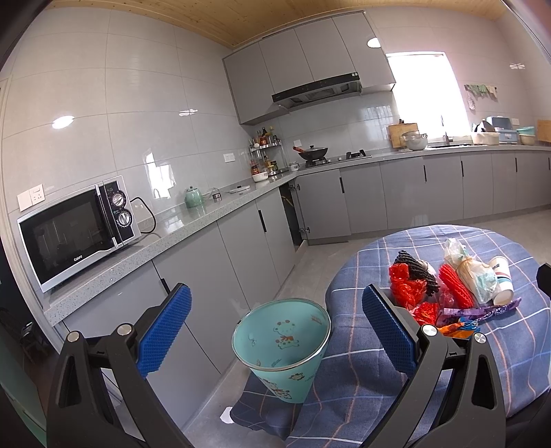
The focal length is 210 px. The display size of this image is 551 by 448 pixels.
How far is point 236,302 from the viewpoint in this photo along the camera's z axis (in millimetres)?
1027

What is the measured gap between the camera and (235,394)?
75.5cm

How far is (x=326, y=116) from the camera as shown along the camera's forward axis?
7.130 feet

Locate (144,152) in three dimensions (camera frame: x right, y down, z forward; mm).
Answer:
(-883, -500, 1168)

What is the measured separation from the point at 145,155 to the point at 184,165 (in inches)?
14.56

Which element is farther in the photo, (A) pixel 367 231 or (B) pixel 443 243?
(A) pixel 367 231

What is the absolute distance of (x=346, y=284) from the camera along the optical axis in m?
0.479

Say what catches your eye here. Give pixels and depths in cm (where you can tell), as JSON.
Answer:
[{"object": "teal trash bin", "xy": [282, 345], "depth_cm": 54.0}, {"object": "microwave", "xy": [76, 231]}, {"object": "grey kitchen counter", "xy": [172, 238], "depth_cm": 70.3}]

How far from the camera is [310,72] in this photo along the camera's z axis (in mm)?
1748

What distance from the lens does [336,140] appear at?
222.4 cm

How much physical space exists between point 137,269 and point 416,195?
6.819ft

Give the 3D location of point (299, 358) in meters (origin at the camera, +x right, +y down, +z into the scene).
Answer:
(0.069, 0.387, 0.536)

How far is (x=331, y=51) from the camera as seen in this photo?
1.570 m

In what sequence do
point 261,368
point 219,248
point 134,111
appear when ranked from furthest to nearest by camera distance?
point 134,111 → point 219,248 → point 261,368

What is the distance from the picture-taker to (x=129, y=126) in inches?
41.13

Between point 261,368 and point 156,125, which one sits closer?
point 261,368

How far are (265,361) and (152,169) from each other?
1.332 metres

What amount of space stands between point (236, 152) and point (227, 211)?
1.369 m
